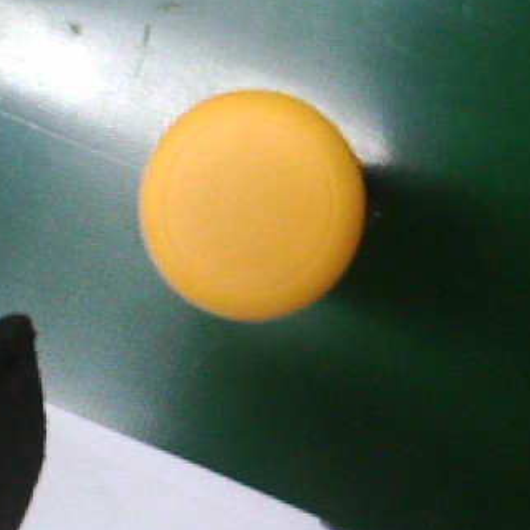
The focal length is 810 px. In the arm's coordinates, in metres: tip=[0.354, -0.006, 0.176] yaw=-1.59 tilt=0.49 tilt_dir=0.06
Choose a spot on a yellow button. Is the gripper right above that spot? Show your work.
Yellow button: pixel (254, 189)
Spot straight below the gripper: (330, 318)
Error right in the picture ≈ -0.008 m
Error up in the picture ≈ 0.026 m
Picture right, in the arm's axes = (cos(yaw), sin(yaw)) = (cos(-1.59), sin(-1.59)) = (-0.019, -1.000)
Picture up, in the arm's axes = (-sin(yaw), cos(yaw)) = (1.000, -0.019)
Move = error right · picture right + error up · picture up = -0.008 · (-0.019, -1.000) + 0.026 · (1.000, -0.019) = (0.026, 0.008) m
New position = tip + move = (0.354, -0.006) + (0.026, 0.008) = (0.380, 0.002) m
Length of the move = √(0.026² + 0.008²) = 0.027 m
Lined up (within 0.02 m)? 0.027 ≥ 0.02, so no
